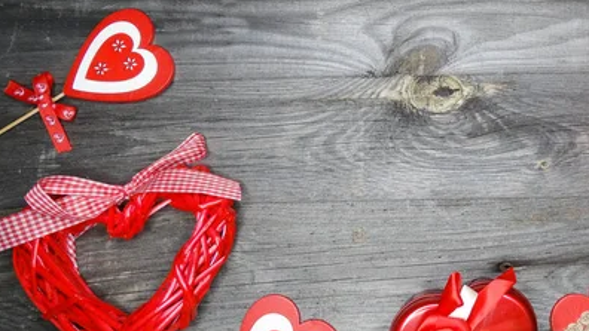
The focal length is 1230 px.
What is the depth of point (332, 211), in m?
0.743
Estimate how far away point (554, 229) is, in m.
0.740
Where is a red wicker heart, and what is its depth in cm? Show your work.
Pixel: (152, 316)
Endpoints: (43, 316), (234, 236)
Span in the image = √((234 − 43)² + (316 − 236)²) = 207 px
Real span ≈ 12.0 cm
Distance = focal length × real span / span in the image = 1230 × 12.0 / 207 = 71.3 cm
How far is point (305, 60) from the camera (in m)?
0.762
